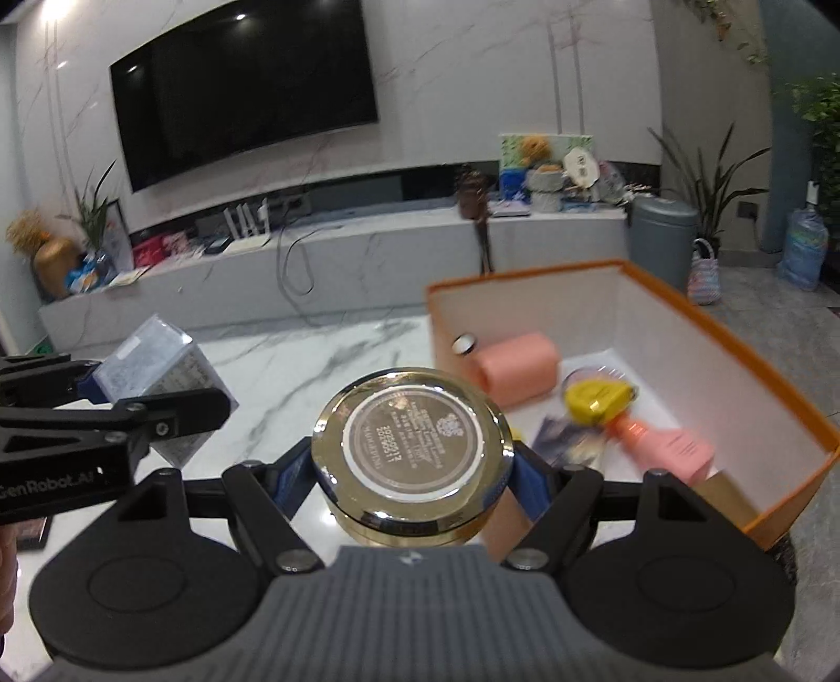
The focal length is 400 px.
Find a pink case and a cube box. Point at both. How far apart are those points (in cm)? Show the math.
Pink case: at (517, 368), depth ≈ 34.7 cm
Cube box: at (153, 362), depth ≈ 13.7 cm
Offset across the image ≈ 20.1 cm
Depth offset = 34.7 - 13.7 = 21.0 cm
Total distance = sqrt(offset across the image^2 + depth offset^2) = sqrt(20.1^2 + 21.0^2) = 29.1 cm
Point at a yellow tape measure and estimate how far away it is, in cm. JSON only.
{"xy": [599, 399], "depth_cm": 30.1}
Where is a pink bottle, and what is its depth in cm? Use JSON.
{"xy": [662, 446], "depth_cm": 24.9}
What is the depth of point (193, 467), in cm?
34.1
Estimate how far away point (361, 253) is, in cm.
138.4
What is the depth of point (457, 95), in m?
1.271
